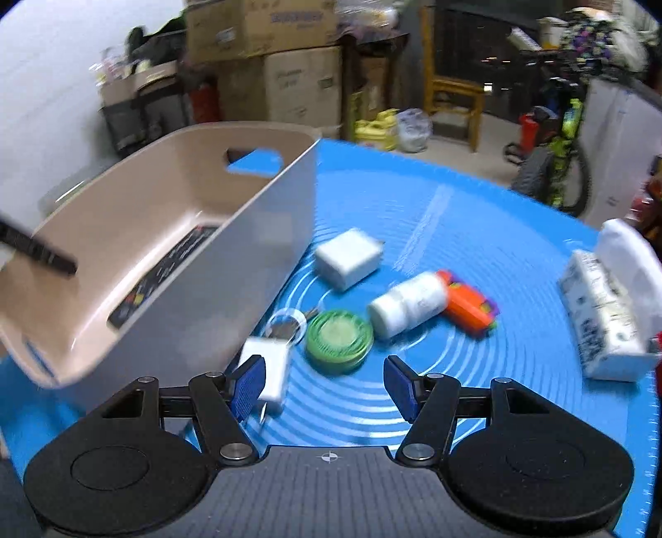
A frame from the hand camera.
Tell me the width of the white charger cube at x=352, y=255 in the real world. In cm, please. Just the number.
6.4
Work out whether the white charger cube at x=352, y=255 or the orange toy is the more distant one.
white charger cube
